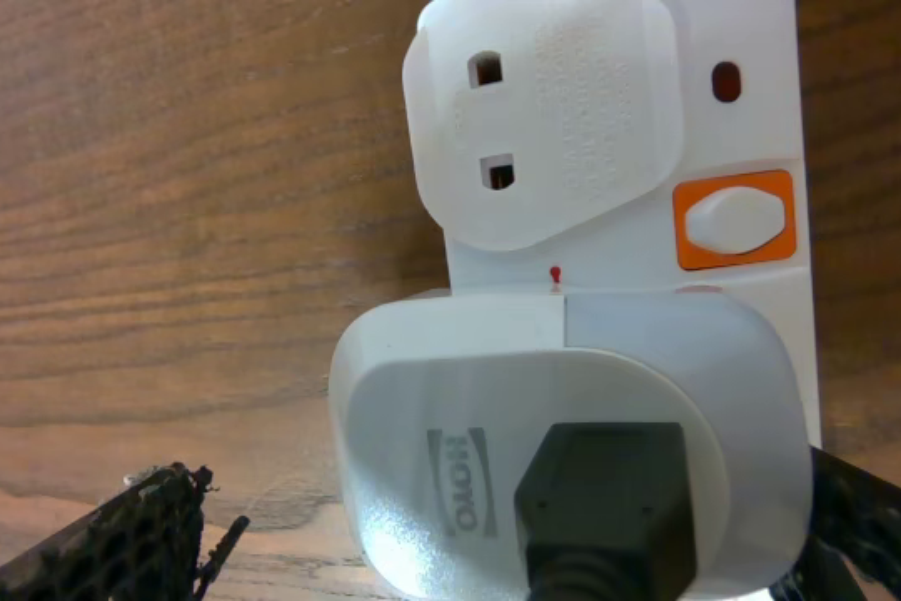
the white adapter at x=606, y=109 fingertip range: 7.2 cm
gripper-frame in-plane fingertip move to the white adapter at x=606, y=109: right by 2.6 cm, then up by 6.2 cm
